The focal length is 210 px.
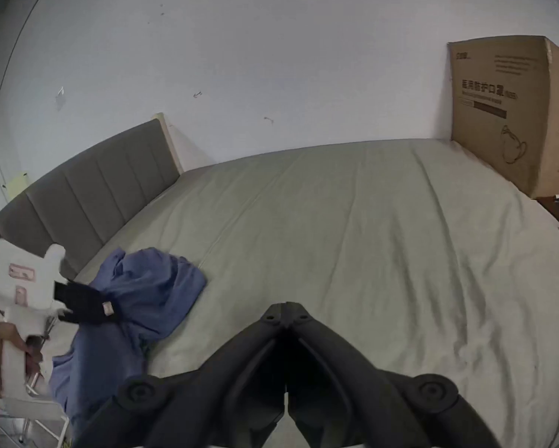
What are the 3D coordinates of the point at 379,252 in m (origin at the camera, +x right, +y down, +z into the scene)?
(0.178, 0.052, 0.348)

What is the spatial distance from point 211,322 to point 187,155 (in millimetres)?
1063

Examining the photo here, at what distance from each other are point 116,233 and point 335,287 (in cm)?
84.2

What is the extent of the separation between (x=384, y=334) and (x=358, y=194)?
0.366 m

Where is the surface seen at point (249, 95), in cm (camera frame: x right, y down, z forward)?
(-14.6, -60.4, 87.0)

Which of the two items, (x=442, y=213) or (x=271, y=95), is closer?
(x=442, y=213)

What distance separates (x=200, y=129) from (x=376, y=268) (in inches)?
42.01

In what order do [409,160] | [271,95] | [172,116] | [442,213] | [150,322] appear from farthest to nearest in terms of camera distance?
[172,116]
[271,95]
[409,160]
[442,213]
[150,322]

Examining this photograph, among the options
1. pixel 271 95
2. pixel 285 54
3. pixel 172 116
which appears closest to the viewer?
pixel 285 54

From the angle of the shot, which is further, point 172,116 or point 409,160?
point 172,116

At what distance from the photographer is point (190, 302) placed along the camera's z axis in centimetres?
34.4

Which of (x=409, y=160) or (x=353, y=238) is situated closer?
(x=353, y=238)

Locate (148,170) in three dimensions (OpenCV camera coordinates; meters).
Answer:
(-0.638, -0.252, 0.877)

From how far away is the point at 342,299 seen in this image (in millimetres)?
295

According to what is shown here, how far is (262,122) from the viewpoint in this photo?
3.095 feet

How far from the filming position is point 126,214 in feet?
2.468

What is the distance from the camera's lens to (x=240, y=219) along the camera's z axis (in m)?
0.541

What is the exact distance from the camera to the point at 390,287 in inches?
11.30

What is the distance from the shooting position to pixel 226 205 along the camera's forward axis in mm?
628

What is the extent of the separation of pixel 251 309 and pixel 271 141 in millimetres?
868

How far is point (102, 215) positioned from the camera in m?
0.635

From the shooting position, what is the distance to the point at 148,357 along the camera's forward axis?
0.855 ft

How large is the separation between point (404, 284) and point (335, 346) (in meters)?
0.276
